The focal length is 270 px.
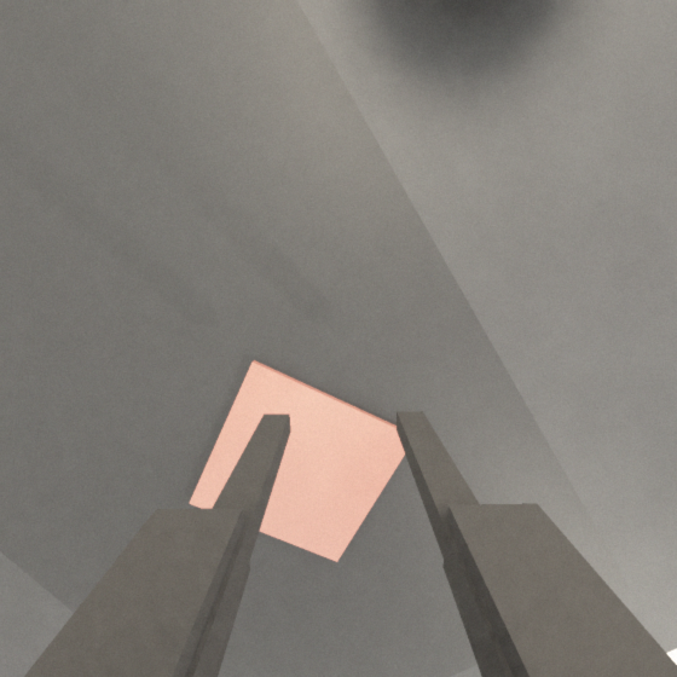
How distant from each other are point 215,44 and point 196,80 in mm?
17

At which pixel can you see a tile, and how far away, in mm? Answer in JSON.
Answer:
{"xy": [314, 464], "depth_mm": 163}

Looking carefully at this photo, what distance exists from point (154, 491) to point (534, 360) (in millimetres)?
249

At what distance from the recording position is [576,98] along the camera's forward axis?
124 mm

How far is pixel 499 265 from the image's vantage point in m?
0.14

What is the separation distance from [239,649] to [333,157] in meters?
0.34

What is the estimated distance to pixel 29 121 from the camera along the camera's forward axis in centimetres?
12.6

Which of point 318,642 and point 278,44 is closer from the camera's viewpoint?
point 278,44

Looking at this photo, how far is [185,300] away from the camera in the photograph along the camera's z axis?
14.5 cm

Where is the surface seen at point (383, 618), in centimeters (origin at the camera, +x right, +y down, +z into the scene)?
(3.4, 20.7, 19.6)

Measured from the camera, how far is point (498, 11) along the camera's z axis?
11.7 centimetres

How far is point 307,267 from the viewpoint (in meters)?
0.14

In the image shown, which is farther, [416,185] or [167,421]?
[167,421]

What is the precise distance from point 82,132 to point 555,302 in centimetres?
25.5

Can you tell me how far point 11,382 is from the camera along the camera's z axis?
0.15m

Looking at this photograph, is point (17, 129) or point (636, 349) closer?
point (17, 129)

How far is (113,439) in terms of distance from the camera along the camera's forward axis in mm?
164

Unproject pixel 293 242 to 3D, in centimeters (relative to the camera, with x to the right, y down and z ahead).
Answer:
(-2.4, -5.0, 13.8)
